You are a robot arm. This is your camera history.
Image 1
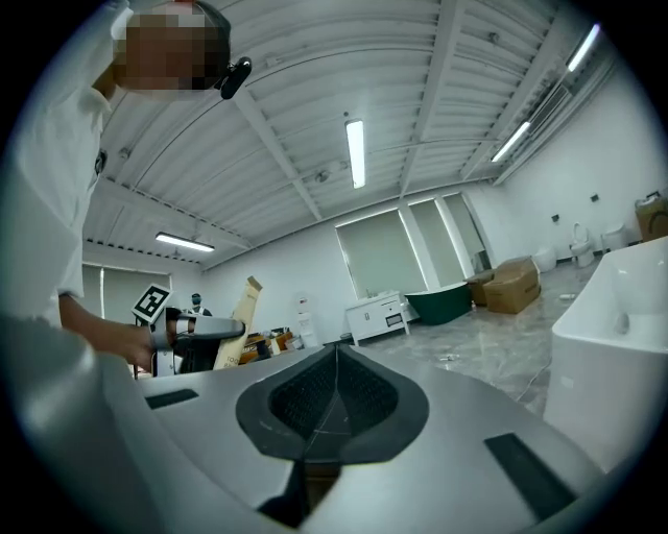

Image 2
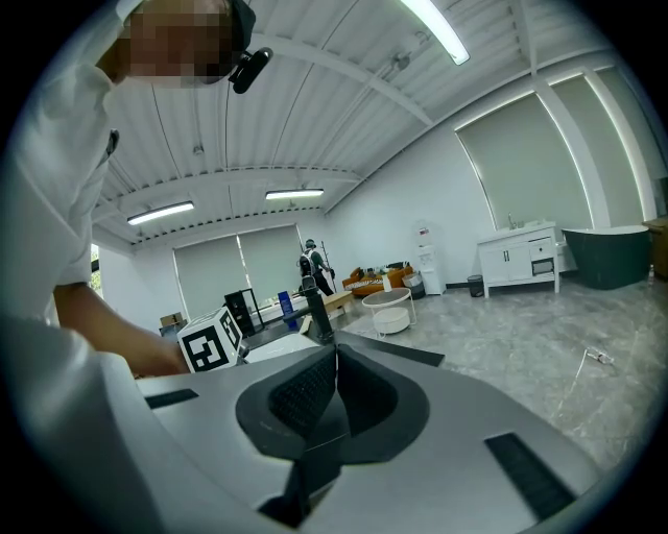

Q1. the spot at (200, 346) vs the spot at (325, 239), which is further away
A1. the spot at (325, 239)

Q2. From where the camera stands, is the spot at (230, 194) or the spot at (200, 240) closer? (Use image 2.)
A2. the spot at (230, 194)

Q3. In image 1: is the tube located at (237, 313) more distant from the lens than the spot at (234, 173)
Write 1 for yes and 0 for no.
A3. 0

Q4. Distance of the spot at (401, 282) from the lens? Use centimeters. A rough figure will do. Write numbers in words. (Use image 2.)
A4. two hundred ninety-two centimetres

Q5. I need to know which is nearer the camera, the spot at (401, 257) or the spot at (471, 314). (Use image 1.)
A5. the spot at (471, 314)

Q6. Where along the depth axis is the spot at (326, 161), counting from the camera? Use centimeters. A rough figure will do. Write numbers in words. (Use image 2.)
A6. two hundred sixty-seven centimetres

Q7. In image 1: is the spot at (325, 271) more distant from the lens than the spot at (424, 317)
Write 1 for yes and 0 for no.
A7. 1

